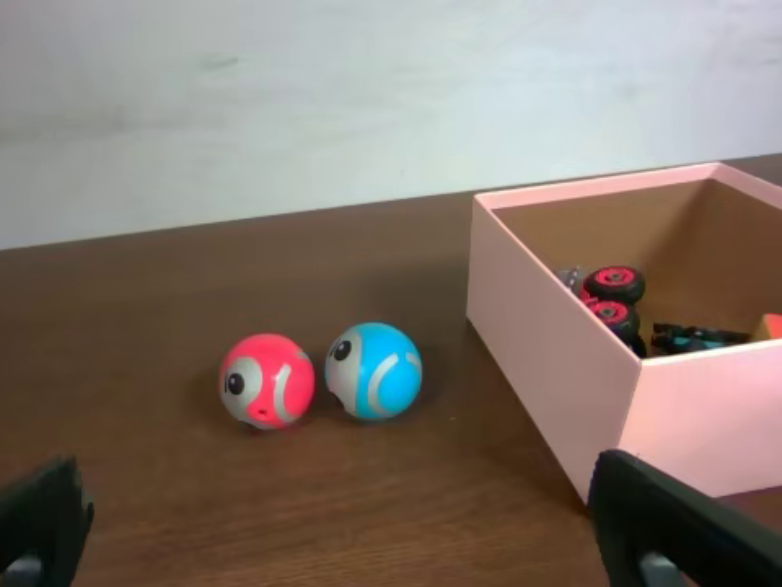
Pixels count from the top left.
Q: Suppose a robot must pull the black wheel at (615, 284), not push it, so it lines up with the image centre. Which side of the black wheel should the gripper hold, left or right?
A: left
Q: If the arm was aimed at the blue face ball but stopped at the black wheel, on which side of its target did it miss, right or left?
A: right
